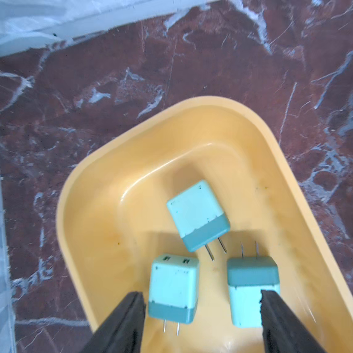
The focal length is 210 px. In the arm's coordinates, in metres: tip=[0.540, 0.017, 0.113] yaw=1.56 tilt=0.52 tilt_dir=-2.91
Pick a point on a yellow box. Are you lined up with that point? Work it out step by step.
Yellow box: at (86, 180)
Spot straight below the gripper: (216, 245)
Error right in the image ~ -0.094 m
Error up in the image ~ 0.056 m
Image right, in the arm's axes = (cos(yaw), sin(yaw)) = (cos(1.56), sin(1.56)) = (0.011, 1.000)
Image up, in the arm's axes = (-sin(yaw), cos(yaw)) = (-1.000, 0.011)
Move = error right * image right + error up * image up = -0.094 * (0.011, 1.000) + 0.056 * (-1.000, 0.011) = (-0.057, -0.093) m
Target = tip + move = (0.540, 0.017) + (-0.057, -0.093) = (0.483, -0.076) m
Distance to move = sqrt((-0.057)**2 + (-0.093)**2) = 0.109 m
Lined up (within 0.02 m)? 0.109 >= 0.02, so no
